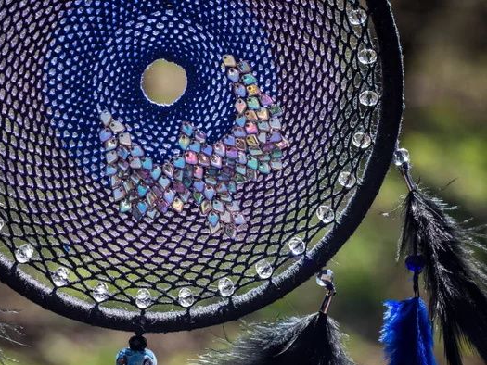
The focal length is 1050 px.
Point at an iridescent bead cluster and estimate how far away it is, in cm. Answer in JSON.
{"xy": [199, 160], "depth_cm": 45.6}
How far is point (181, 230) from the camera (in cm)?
45.2
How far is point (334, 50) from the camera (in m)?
0.435
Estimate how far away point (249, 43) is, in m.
0.450
